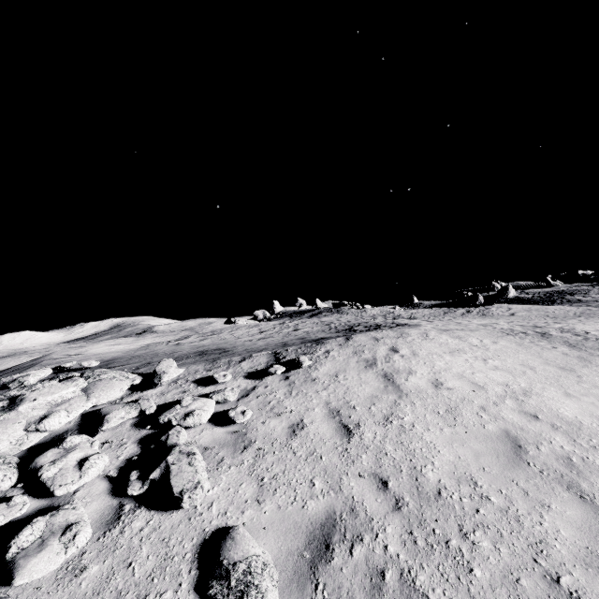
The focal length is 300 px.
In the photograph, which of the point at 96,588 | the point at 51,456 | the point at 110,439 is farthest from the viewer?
the point at 110,439

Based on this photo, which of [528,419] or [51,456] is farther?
[528,419]

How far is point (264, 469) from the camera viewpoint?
5.25 metres

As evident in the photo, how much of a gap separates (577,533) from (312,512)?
349 cm

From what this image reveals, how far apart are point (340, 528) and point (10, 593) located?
403 centimetres

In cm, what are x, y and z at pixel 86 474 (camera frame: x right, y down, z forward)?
(-354, 292, 498)

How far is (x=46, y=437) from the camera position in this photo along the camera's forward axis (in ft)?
20.8

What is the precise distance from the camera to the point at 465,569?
356 cm

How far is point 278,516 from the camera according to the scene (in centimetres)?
436

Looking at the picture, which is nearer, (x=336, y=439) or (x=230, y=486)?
(x=230, y=486)

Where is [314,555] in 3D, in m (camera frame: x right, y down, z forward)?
(0.20, 3.25, 3.81)

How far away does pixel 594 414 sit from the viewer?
6.65 meters

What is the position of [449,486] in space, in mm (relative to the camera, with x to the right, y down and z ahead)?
(2367, 2942, 4719)

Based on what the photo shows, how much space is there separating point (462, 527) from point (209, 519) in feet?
11.6

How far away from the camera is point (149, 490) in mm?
4918

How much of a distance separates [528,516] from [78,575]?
5.96 meters

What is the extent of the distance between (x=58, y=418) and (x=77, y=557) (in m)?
3.40

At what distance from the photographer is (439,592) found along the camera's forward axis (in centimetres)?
335

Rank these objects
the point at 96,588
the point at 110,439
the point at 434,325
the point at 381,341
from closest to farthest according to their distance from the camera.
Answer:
1. the point at 96,588
2. the point at 110,439
3. the point at 381,341
4. the point at 434,325

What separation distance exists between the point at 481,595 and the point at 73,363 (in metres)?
15.9

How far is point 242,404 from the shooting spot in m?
7.36

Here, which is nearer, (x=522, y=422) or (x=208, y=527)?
(x=208, y=527)

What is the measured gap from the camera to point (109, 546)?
4043mm
